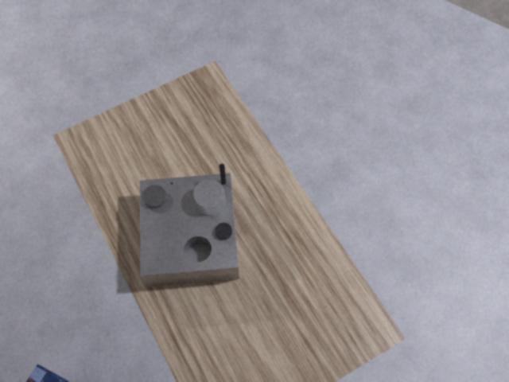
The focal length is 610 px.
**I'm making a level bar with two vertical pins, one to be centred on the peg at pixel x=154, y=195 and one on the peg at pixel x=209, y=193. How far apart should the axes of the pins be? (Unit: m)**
0.093

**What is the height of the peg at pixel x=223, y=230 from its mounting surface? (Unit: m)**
0.007

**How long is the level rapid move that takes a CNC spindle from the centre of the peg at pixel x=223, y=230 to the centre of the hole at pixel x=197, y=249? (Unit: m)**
0.050

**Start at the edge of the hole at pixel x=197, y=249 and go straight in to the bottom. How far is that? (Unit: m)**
0.034

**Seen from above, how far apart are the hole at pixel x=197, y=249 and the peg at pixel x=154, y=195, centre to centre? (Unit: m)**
0.118

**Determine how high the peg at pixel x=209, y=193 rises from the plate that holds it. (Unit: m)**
0.030

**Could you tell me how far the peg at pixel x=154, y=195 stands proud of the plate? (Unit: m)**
0.009

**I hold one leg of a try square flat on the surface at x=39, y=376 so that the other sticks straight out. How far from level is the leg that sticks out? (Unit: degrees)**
90

